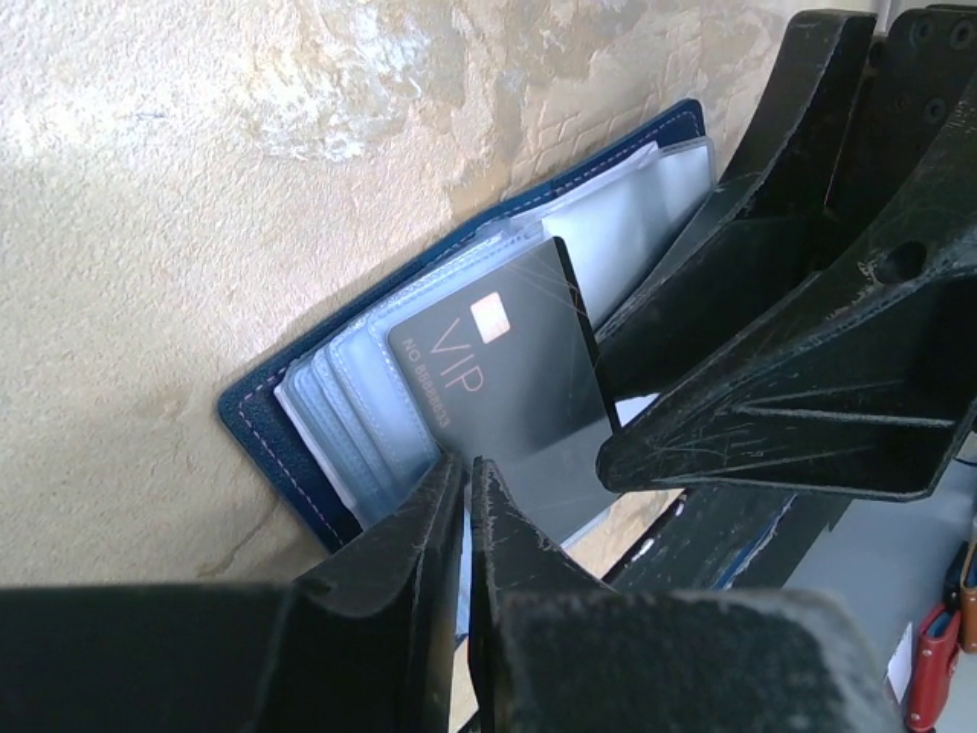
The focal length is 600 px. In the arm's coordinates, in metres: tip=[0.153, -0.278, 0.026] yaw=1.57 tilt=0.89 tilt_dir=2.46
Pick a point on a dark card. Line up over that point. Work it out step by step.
Dark card: pixel (496, 359)
Going straight down, the gripper lands at: (429, 452)
Error right in the image ~ 0.012 m
Error up in the image ~ 0.026 m
Image right, in the arm's axes = (cos(yaw), sin(yaw)) = (cos(1.57), sin(1.57)) = (0.001, 1.000)
Image up, in the arm's axes = (-sin(yaw), cos(yaw)) = (-1.000, 0.001)
Move = error right * image right + error up * image up = 0.012 * (0.001, 1.000) + 0.026 * (-1.000, 0.001) = (-0.026, 0.012) m
New position = tip + move = (0.153, -0.278) + (-0.026, 0.012) = (0.127, -0.266) m
Distance to move = sqrt((-0.026)**2 + 0.012**2) = 0.029 m
Lined up before moving (within 0.02 m)? 0.029 >= 0.02, so no
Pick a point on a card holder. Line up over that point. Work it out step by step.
Card holder: pixel (249, 408)
Going straight down, the gripper lands at: (429, 452)
Error right in the image ~ -0.047 m
Error up in the image ~ 0.020 m
Image right, in the arm's axes = (cos(yaw), sin(yaw)) = (cos(1.57), sin(1.57)) = (0.001, 1.000)
Image up, in the arm's axes = (-sin(yaw), cos(yaw)) = (-1.000, 0.001)
Move = error right * image right + error up * image up = -0.047 * (0.001, 1.000) + 0.020 * (-1.000, 0.001) = (-0.020, -0.047) m
New position = tip + move = (0.153, -0.278) + (-0.020, -0.047) = (0.133, -0.325) m
Distance to move = sqrt((-0.020)**2 + (-0.047)**2) = 0.051 m
Lined up before moving (within 0.02 m)? 0.051 >= 0.02, so no
